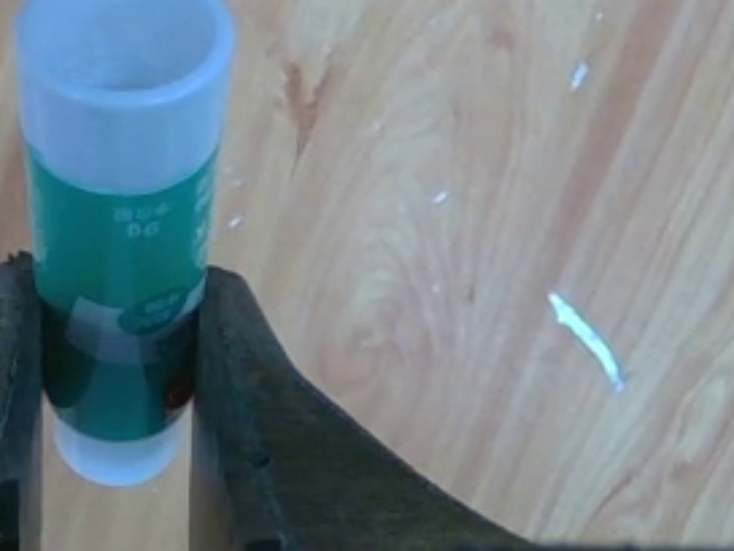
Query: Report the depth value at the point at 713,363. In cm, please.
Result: 33.7 centimetres
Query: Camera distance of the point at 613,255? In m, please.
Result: 0.326 metres
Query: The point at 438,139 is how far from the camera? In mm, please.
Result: 312 millimetres
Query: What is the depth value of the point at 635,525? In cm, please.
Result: 34.7 centimetres
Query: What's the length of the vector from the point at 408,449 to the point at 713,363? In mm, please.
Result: 84 millimetres
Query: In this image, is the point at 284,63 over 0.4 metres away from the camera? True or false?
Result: false
